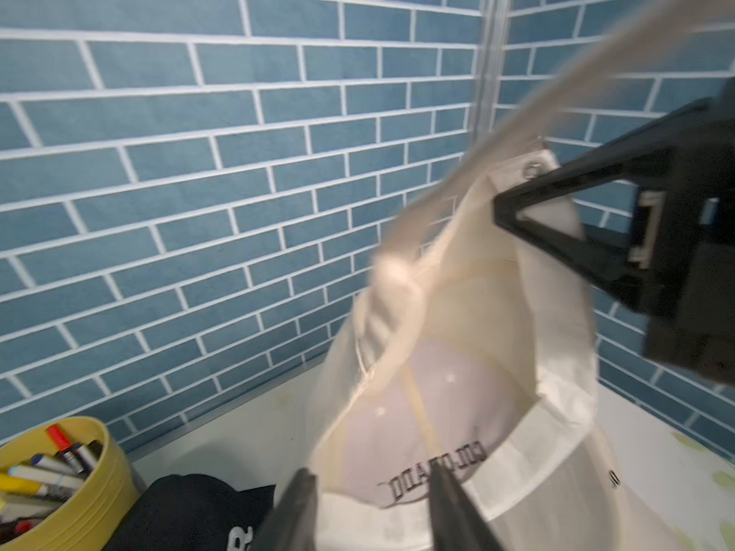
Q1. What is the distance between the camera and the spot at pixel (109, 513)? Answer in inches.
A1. The camera is 11.2 in from the spot at pixel (109, 513).

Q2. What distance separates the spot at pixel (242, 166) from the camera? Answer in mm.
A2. Somewhere near 416 mm.

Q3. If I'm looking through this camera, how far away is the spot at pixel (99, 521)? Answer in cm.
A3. Approximately 27.6 cm.

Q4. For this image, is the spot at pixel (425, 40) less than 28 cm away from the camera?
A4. no

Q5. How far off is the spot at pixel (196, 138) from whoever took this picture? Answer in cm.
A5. 37.4 cm.

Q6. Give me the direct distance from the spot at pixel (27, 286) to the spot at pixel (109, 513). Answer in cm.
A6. Best guess: 23.8 cm.

